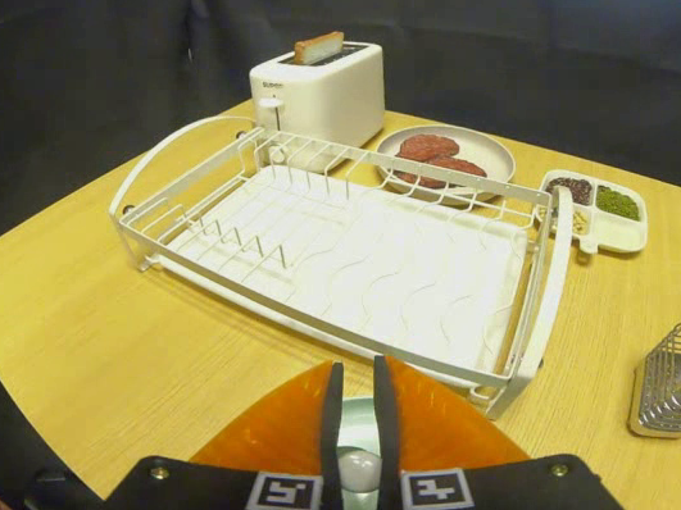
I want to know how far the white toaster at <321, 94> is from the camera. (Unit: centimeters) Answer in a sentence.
Looking through the camera, the white toaster at <321, 94> is about 47.7 cm away.
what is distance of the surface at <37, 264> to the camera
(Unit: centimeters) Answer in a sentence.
Measured from the camera, the surface at <37, 264> is 43.7 cm away.
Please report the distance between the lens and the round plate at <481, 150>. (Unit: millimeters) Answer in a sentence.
The estimated depth of the round plate at <481, 150> from the camera is 594 mm.
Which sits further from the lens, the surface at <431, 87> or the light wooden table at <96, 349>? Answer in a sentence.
From the camera's viewpoint, the farther of the light wooden table at <96, 349> and the surface at <431, 87> is the surface at <431, 87>.
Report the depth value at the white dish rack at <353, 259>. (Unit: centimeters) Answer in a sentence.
The range from the camera to the white dish rack at <353, 259> is 42.0 cm.
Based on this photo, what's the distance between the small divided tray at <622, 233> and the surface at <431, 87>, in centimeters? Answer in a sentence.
The distance of the small divided tray at <622, 233> from the surface at <431, 87> is about 49.6 cm.
